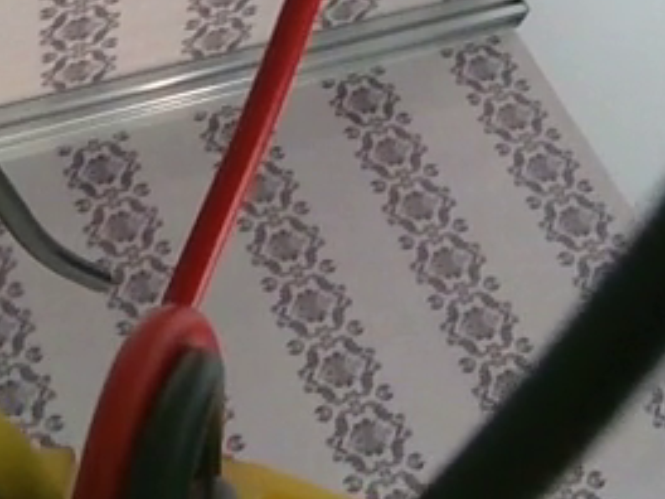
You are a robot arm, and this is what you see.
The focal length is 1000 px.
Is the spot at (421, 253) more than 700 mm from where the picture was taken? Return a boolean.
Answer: true
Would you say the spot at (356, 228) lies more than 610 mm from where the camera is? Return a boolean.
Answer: true
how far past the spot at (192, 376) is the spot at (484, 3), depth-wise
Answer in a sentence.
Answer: My estimate is 954 mm.
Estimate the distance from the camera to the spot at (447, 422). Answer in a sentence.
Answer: It's about 867 mm away.
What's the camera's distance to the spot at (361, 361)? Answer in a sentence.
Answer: It's about 872 mm away.
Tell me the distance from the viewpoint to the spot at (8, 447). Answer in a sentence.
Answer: The spot at (8, 447) sits about 69 mm away.
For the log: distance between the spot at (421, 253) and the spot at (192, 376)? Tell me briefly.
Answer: About 853 mm apart.
